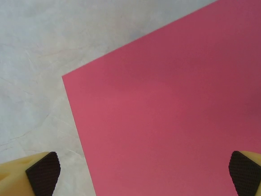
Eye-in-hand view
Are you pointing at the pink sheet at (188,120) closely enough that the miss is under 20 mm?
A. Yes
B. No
B
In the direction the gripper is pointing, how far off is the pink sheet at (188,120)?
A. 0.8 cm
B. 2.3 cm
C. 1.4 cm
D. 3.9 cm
D
